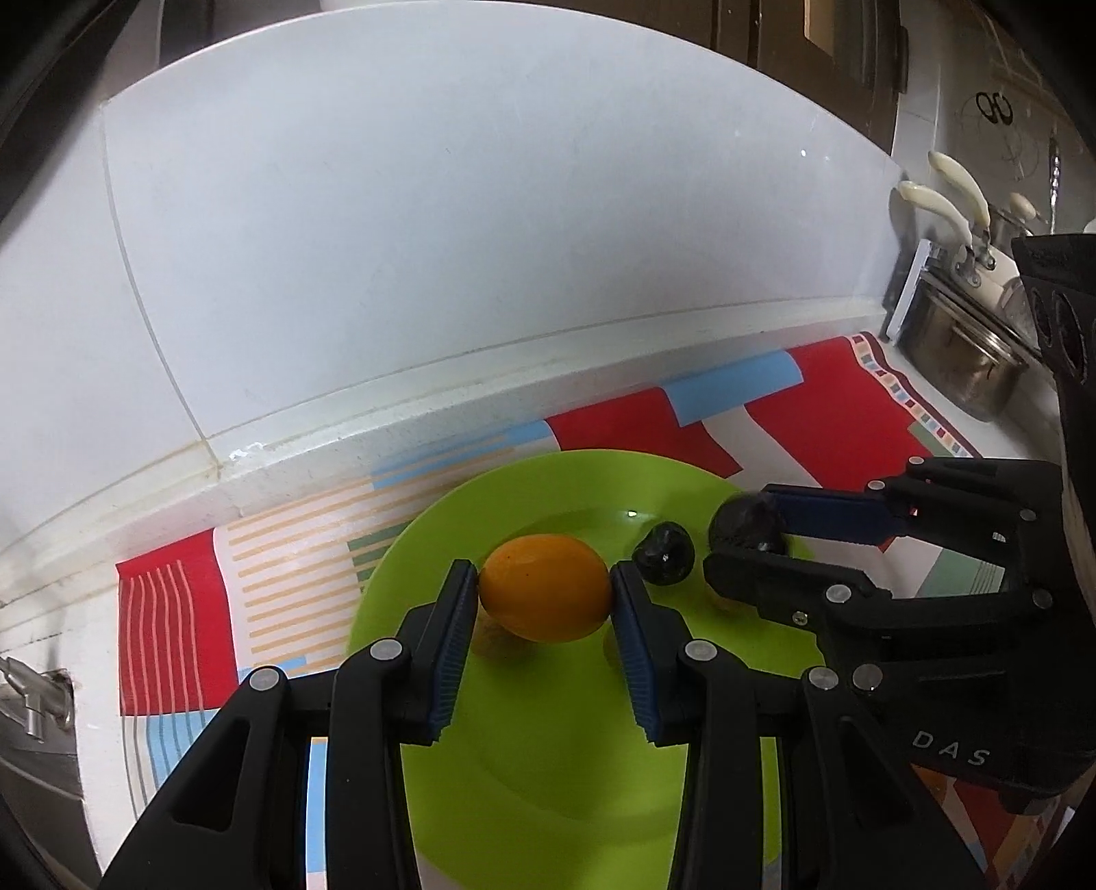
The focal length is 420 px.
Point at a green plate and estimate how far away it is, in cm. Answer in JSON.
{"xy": [542, 786], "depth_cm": 12.4}
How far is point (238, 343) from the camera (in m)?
0.151
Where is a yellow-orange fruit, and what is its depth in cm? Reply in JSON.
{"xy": [546, 588], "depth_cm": 10.2}
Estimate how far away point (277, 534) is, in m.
0.190
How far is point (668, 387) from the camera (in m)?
0.277
